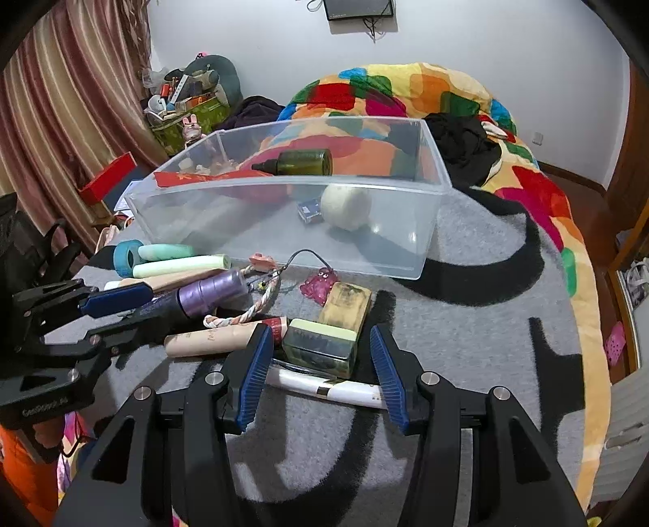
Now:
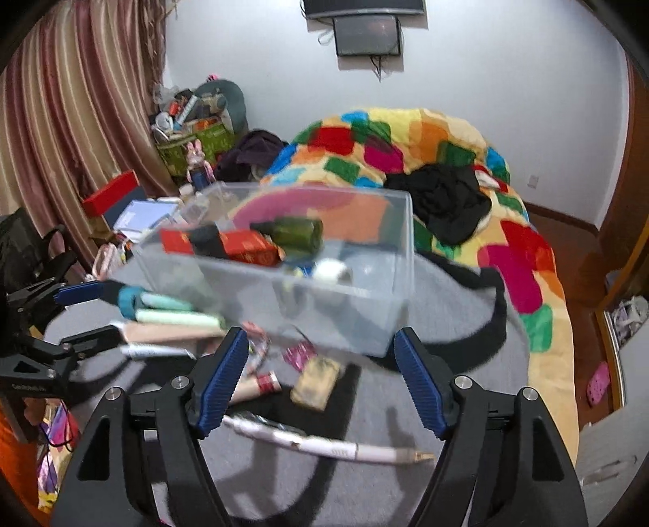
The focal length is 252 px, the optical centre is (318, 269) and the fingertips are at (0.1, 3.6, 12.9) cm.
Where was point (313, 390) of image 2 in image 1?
[339, 321]
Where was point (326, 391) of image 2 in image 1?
[356, 321]
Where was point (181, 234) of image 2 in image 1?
[178, 174]
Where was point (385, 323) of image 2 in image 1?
[415, 245]
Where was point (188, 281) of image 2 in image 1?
[191, 227]
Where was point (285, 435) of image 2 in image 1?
[309, 380]
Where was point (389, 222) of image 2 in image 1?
[402, 155]
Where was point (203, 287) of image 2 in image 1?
[206, 229]
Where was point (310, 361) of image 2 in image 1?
[333, 288]
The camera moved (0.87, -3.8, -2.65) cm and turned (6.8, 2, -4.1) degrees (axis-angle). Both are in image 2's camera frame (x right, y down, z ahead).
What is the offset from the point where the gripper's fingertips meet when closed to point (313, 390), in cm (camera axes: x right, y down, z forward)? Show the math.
Same point in image 1: (339, 321)
Lens distortion: too large to triangulate
Estimated depth ≈ 15.8 cm
Right of the camera ≈ -0.4 cm
Down from the camera ≈ 8.3 cm
From the fingertips = (right, down, depth) − fingertips = (-0.4, 8.3, 15.8) − (0.1, 3.6, 12.9) = (-0.5, 4.7, 2.9) cm
Between the fingers? no
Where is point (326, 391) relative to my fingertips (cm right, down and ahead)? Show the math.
Same point in image 1: (356, 321)
Lens distortion: too large to triangulate
Estimated depth ≈ 15.8 cm
Right of the camera ≈ 0.5 cm
Down from the camera ≈ 8.4 cm
From the fingertips = (right, down, depth) − fingertips = (0.5, 8.4, 15.8) − (0.1, 3.6, 12.9) = (0.4, 4.8, 2.9) cm
Between the fingers? no
